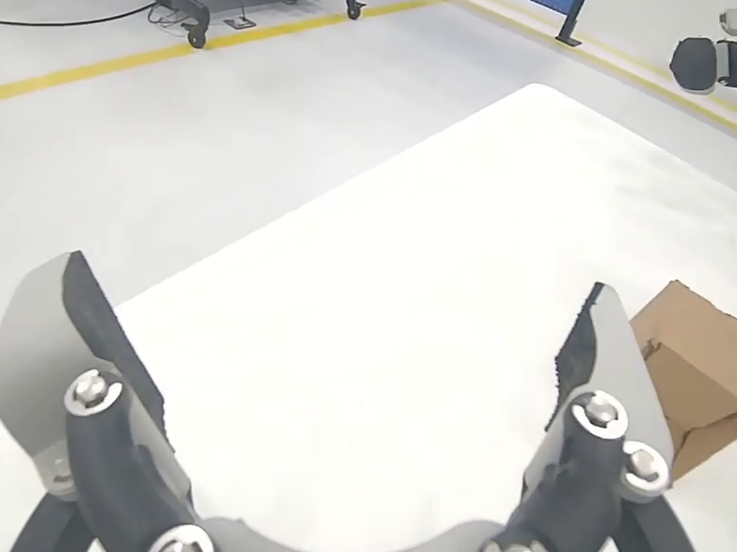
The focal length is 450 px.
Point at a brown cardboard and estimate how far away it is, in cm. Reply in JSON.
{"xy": [715, 378], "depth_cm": 24.4}
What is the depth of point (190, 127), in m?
1.497
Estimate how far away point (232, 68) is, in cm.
183.6
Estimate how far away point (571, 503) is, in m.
0.066
